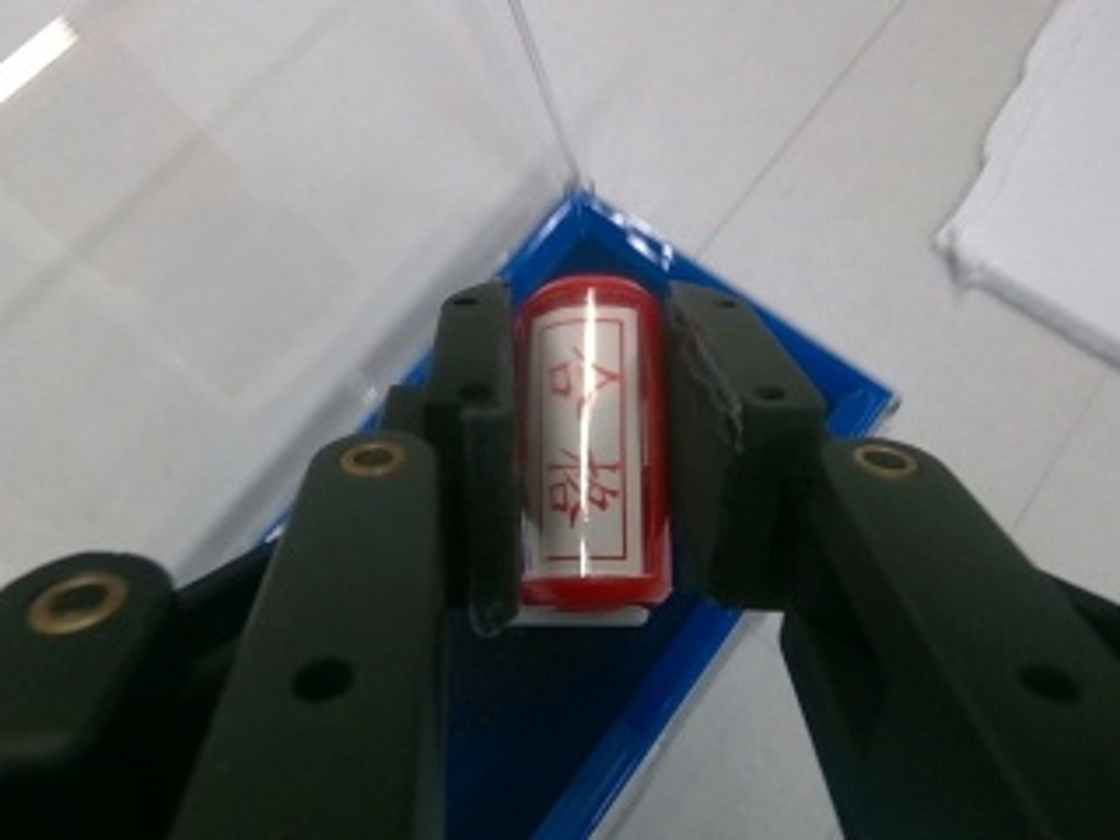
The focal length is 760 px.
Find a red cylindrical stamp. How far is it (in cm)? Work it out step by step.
Position in the image: (589, 344)
Edge pixels: (588, 277), (597, 606)
Size in pixels = √((597 - 588)² + (606 - 277)²) = 329 px
Physical size ≈ 4.6 cm
Distance = focal length × physical size / size in pixels = 760 × 4.6 / 329 = 10.6 cm
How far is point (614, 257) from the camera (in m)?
0.168
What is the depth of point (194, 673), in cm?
6.9
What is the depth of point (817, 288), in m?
0.181
